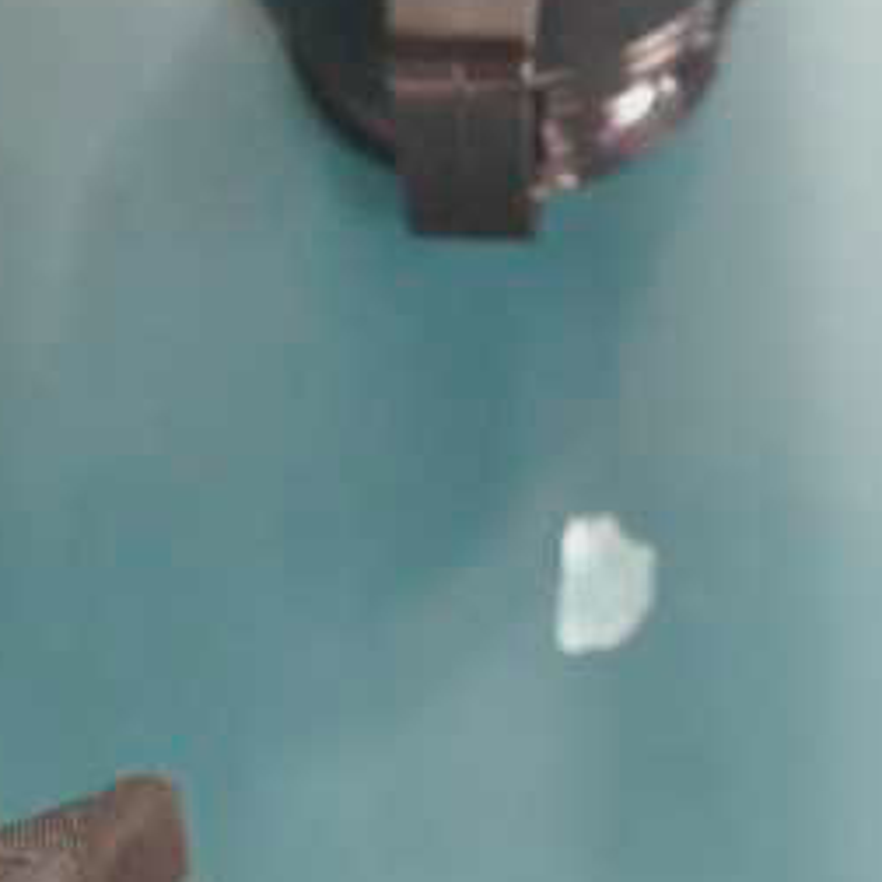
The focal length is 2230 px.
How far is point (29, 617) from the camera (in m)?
0.289
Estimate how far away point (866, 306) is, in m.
0.301
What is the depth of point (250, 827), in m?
0.280
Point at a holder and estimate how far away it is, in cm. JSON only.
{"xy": [554, 15], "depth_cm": 26.0}
